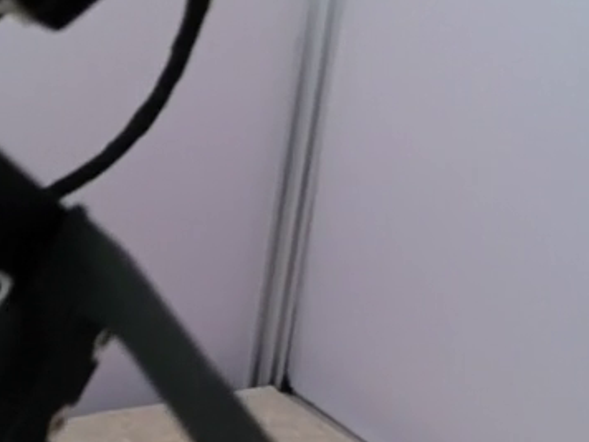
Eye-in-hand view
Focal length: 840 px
Can you tell how far point <383, 72> is from the camera?
Answer:
~0.851 m.
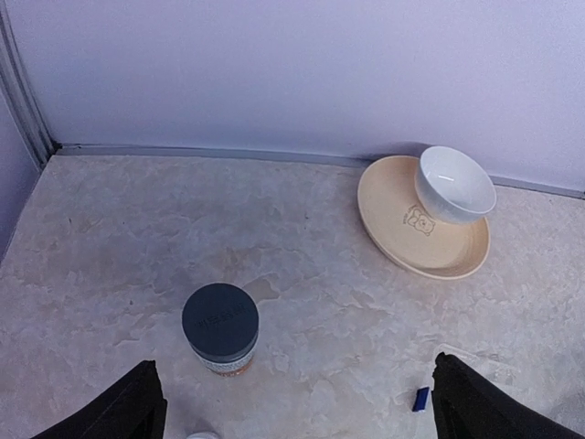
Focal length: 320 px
Can you tell how far point <344, 357> is from the camera?
Answer:
~0.301 m.
